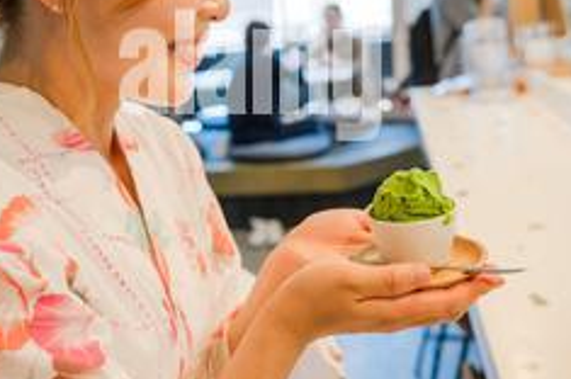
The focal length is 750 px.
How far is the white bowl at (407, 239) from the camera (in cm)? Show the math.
Edge pixels: (372, 242), (454, 238)
True size ~ 6.6 cm
Apparent size = sqrt((454 - 372)**2 + (242 - 238)**2) = 82 px
Depth = focal length * true size / apparent size = 750 * 6.6 / 82 = 60.4 cm
